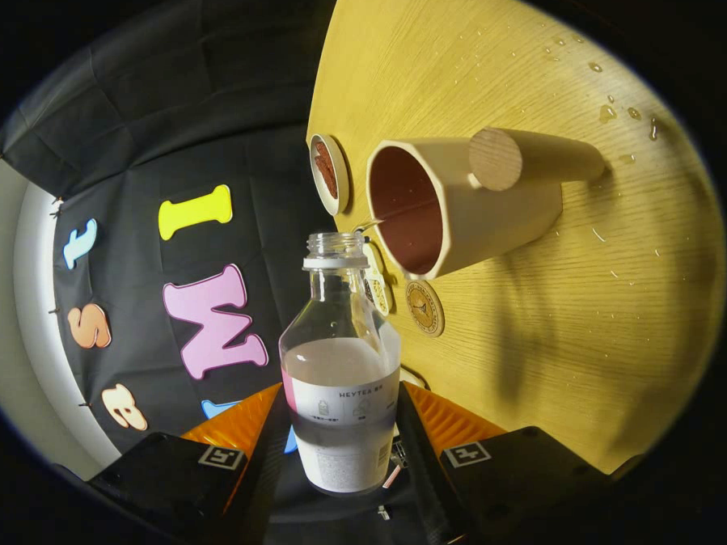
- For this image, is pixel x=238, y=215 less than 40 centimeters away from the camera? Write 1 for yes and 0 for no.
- 0
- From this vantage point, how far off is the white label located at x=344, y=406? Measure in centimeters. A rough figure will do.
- about 10 centimeters
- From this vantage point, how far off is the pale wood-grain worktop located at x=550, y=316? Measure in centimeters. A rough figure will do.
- about 15 centimeters
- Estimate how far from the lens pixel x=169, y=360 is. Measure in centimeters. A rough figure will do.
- about 63 centimeters
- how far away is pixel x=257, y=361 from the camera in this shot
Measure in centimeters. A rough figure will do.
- about 68 centimeters
